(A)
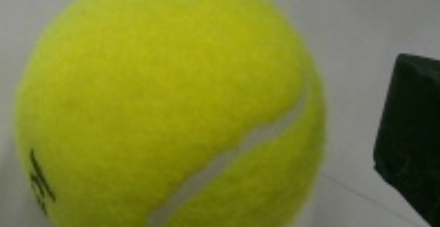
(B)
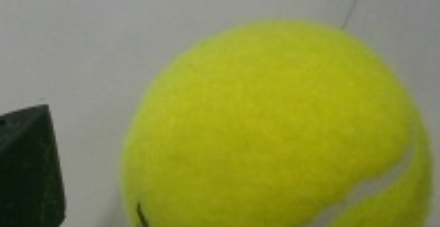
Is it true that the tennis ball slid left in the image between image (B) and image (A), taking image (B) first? yes
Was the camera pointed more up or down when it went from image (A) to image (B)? up
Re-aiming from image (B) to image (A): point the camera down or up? down
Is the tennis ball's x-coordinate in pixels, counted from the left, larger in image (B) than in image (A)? yes
